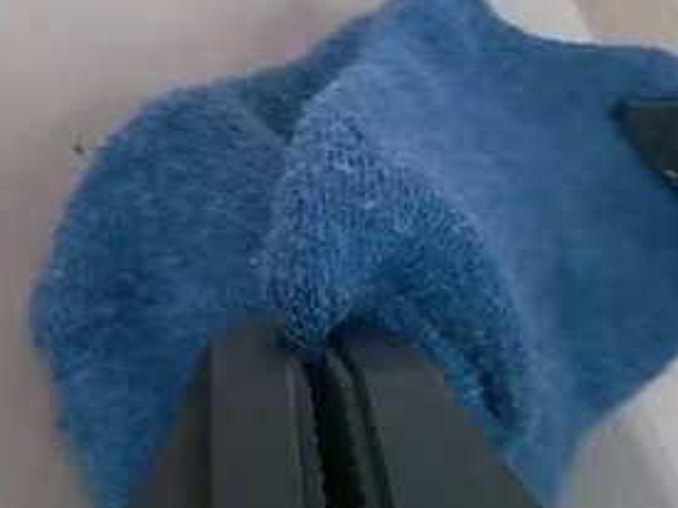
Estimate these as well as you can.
Which would the camera see as farther away: the point at column 8, row 260 or the point at column 533, row 50? The point at column 533, row 50.
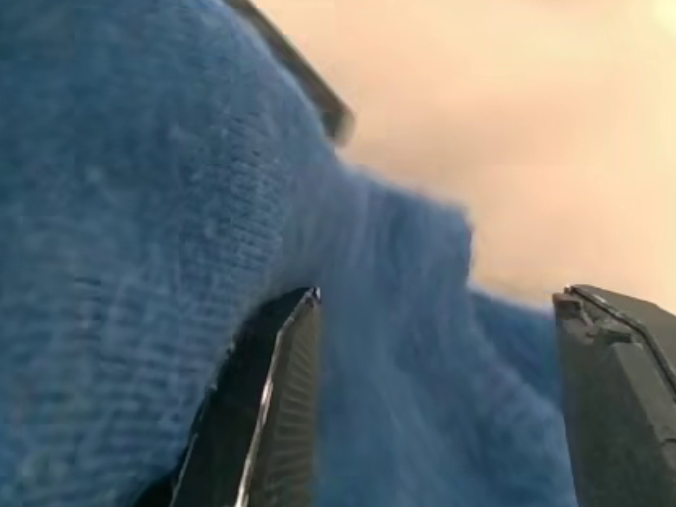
Which would the camera see as farther away: the point at column 442, row 436 or the point at column 241, row 285? The point at column 442, row 436.
